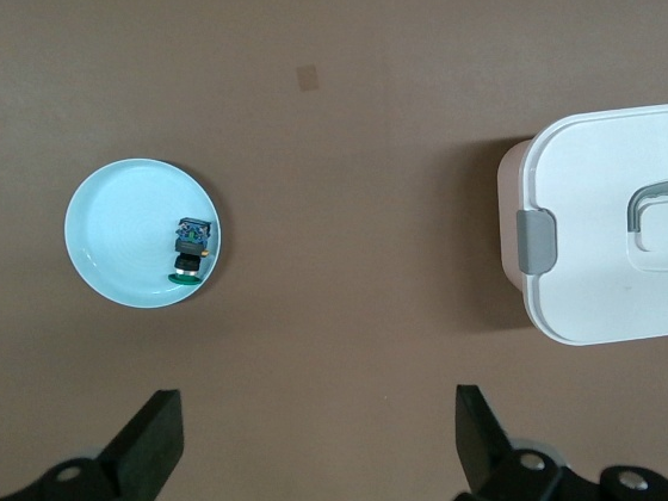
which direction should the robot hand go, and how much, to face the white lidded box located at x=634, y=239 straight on 297 mm right; 16 mm up
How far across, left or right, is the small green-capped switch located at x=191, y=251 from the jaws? 182 mm left
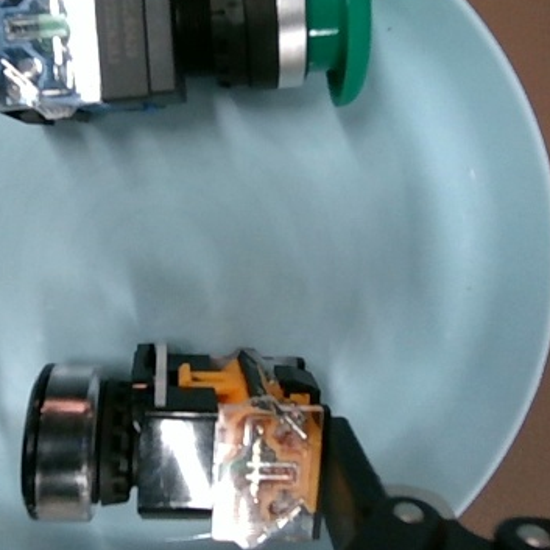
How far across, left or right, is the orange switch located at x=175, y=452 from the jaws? 6 mm right
